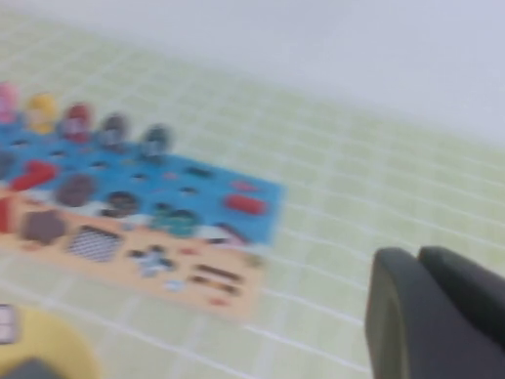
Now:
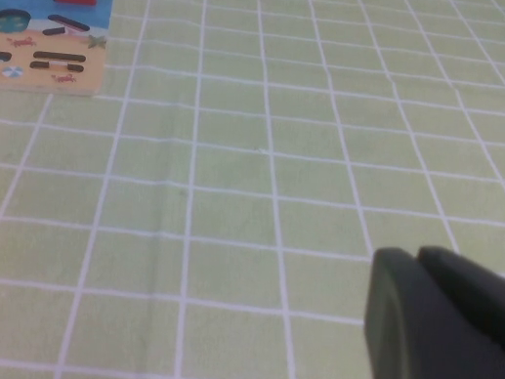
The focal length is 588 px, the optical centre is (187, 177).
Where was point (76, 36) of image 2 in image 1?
[238, 251]
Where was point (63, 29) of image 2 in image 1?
[227, 240]
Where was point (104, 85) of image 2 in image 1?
[254, 315]
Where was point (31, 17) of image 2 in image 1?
[201, 221]
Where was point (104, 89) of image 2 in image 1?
[253, 320]
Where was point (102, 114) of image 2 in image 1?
[246, 352]
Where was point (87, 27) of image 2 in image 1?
[250, 241]
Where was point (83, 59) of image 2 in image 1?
[240, 279]
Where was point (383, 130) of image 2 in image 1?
out of view
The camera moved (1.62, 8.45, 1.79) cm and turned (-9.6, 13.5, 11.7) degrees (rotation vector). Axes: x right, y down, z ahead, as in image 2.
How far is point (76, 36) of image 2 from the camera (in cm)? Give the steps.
Same point in image 1: (238, 251)
Lens distortion: small
With the camera's turn undone = (238, 251) rotated by (9.6, -13.5, -11.7) degrees = (103, 155)
Shift in y = 155 - 36 = 119 px
Pixels from centre = 155 - 177 = -22 px
Depth = (focal length * move down - pixels from centre * move ahead) / shift = (588 * 8.45 - (-22) * 1.79) / 119 = (4968.6 - (-39.38)) / 119 = 5007.98 / 119 = 42.1 cm
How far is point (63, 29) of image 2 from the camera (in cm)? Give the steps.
Same point in image 1: (227, 240)
Lens distortion: small
With the camera's turn undone = (227, 240) rotated by (9.6, -13.5, -11.7) degrees = (90, 146)
Shift in y = 146 - 29 = 117 px
Pixels from centre = 146 - 177 = -31 px
Depth = (focal length * move down - pixels from centre * move ahead) / shift = (588 * 8.45 - (-31) * 1.79) / 117 = (4968.6 - (-55.49)) / 117 = 5024.09 / 117 = 42.9 cm
